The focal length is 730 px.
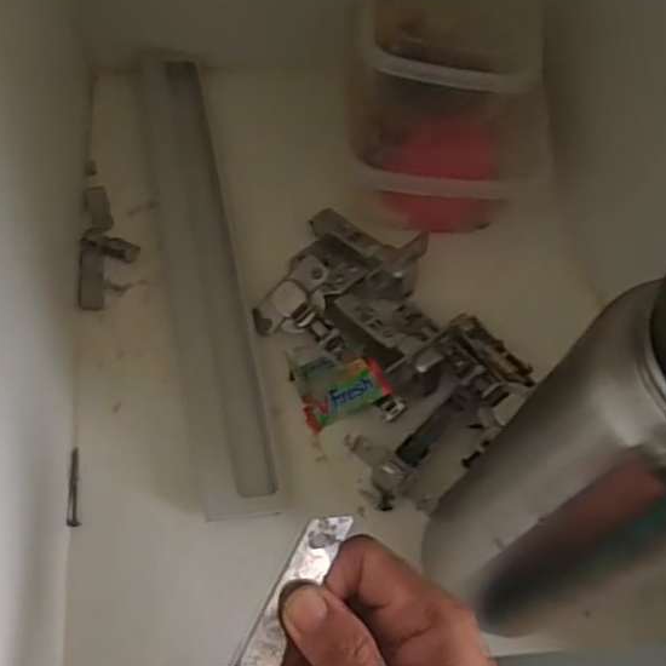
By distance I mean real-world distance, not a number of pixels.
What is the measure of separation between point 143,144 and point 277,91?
12.1 centimetres

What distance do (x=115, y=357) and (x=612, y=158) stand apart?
360 millimetres

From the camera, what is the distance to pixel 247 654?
0.26m

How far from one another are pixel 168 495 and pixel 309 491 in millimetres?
85

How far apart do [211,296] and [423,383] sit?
5.87 inches

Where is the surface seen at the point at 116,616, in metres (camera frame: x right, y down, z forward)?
(-0.120, 0.158, 0.390)

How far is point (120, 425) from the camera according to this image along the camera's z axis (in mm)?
448

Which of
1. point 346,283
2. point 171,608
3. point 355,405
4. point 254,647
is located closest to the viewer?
point 254,647

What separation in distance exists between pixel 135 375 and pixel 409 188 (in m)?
0.22

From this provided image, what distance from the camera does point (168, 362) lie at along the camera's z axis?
0.48m

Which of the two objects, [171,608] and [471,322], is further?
[471,322]

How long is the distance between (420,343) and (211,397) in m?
0.14

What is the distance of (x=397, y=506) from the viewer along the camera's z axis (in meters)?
0.44

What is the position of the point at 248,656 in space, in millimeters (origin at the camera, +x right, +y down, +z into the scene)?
(-31, 118, 261)

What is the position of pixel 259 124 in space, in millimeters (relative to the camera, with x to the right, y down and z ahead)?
(-59, -165, 583)

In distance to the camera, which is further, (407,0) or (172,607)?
(407,0)

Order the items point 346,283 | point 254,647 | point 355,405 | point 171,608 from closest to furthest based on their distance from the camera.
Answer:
point 254,647, point 171,608, point 355,405, point 346,283

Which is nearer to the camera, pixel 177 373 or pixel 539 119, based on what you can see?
pixel 177 373

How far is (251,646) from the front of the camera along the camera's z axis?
261 mm

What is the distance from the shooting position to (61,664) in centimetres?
36.3

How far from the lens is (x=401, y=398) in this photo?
0.47 m

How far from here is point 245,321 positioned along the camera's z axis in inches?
18.89

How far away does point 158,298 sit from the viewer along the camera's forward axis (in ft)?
1.60
